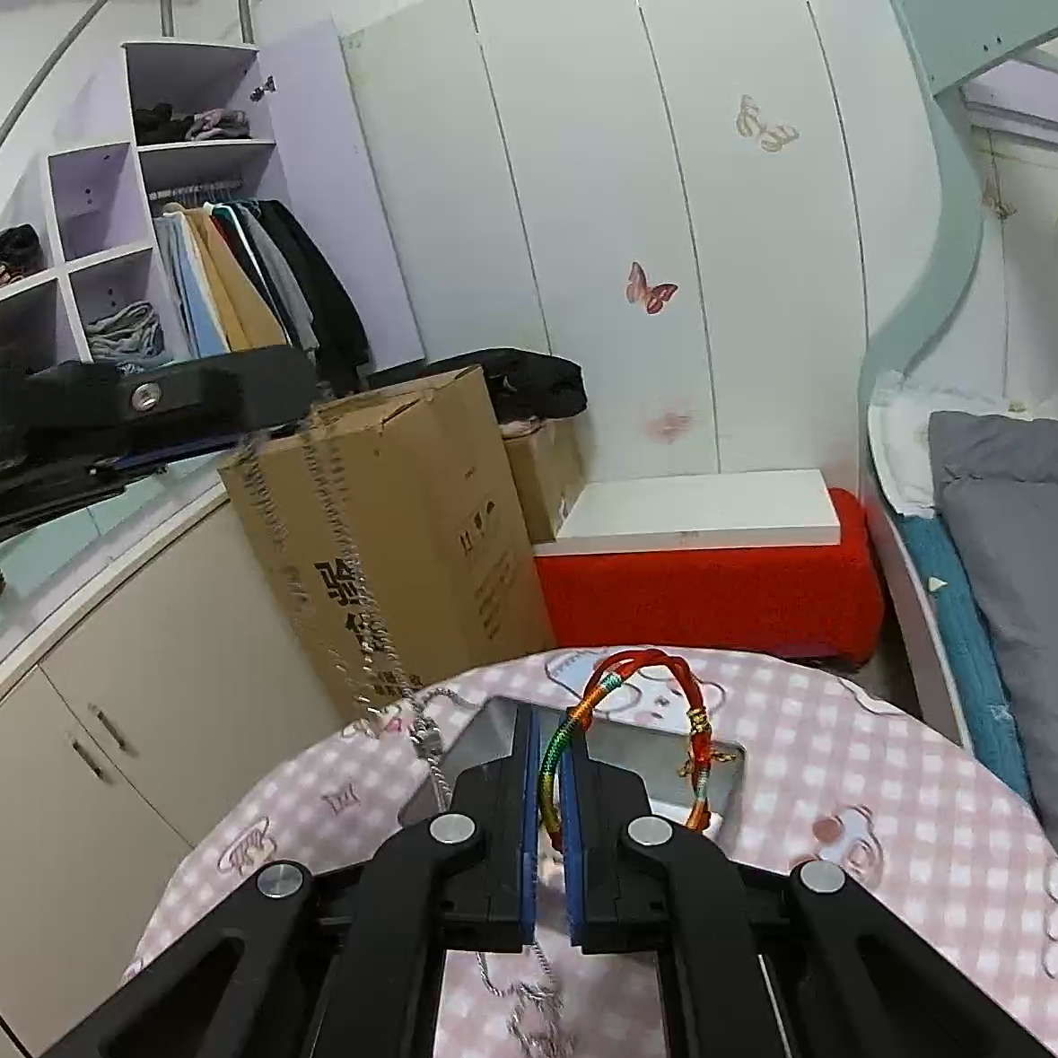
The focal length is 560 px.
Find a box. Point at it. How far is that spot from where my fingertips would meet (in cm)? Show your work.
Where the fingertips would meet: at (549, 739), depth ~ 12.9 cm
Box: at (547, 471), depth ~ 121.6 cm
Forward = object depth - fingertip depth = 121.6 - 12.9 = 108.7 cm
Right of the fingertips ~ 0.7 cm
Down from the fingertips ~ -29.0 cm
Distance = sqrt(forward**2 + right**2 + down**2) = sqrt(108.7**2 + 0.7**2 + (-29.0)**2) = 112.5 cm
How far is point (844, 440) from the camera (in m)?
1.212
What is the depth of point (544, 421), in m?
1.191
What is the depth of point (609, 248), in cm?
112.2
